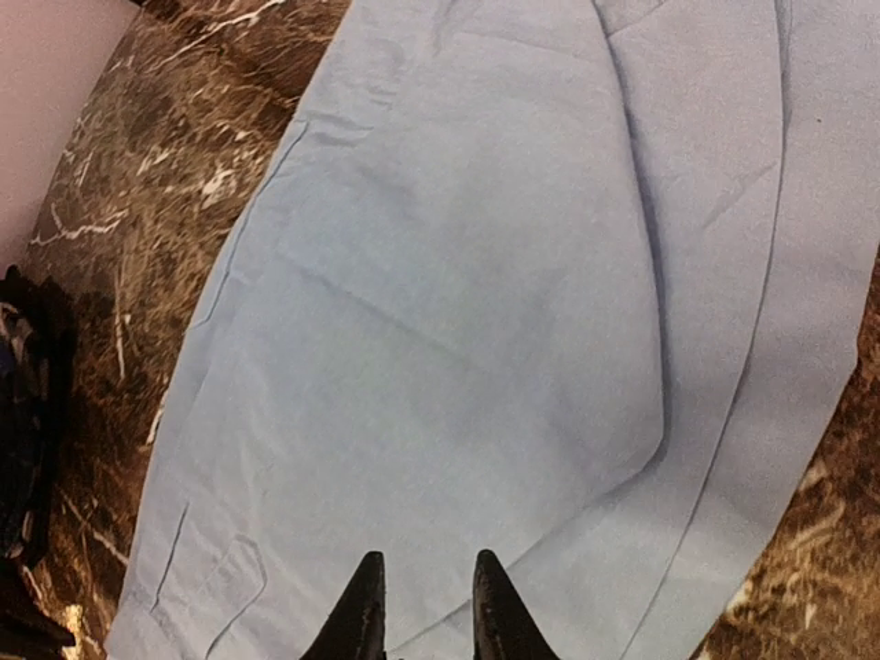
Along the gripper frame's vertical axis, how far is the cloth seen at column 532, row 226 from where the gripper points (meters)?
Up 0.052 meters.
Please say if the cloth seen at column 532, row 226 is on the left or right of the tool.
right
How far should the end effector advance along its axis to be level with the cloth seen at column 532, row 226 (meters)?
About 0.094 meters.
